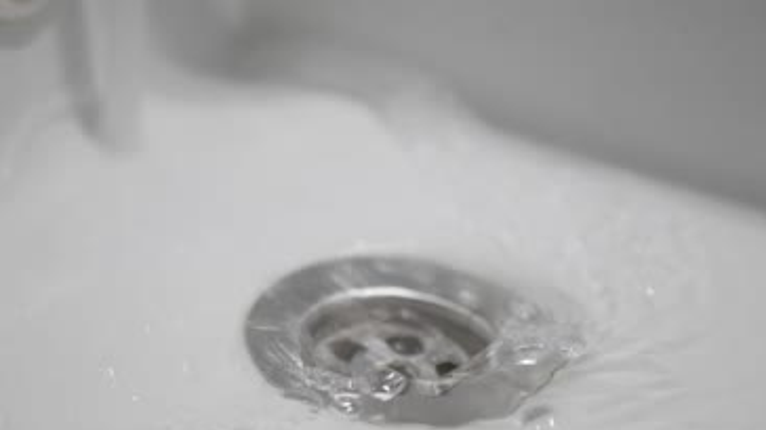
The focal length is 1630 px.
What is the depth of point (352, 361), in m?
0.344
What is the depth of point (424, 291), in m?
0.357
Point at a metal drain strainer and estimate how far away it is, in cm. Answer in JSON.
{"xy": [402, 342], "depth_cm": 35.2}
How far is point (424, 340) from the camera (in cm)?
35.2
